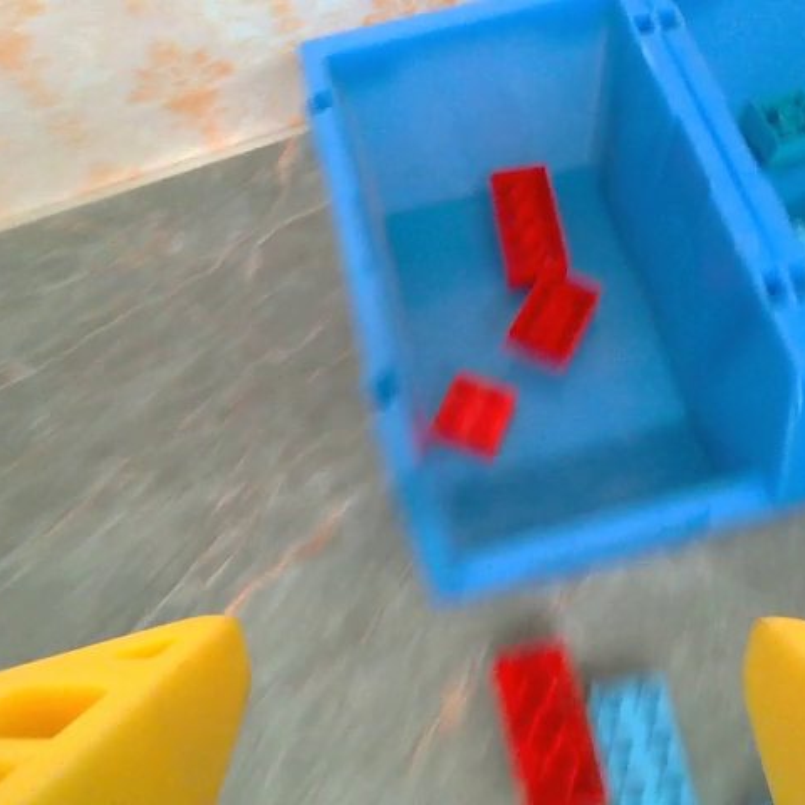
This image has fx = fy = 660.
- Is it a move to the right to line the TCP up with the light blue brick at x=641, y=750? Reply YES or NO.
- YES
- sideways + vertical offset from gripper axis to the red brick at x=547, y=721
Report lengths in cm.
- 2.3 cm to the right; 16.2 cm down
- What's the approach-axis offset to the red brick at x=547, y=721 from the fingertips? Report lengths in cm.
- 11.6 cm
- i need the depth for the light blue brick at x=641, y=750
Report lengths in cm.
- 26.3 cm
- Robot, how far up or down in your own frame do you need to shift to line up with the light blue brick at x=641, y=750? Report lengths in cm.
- 16.8 cm down
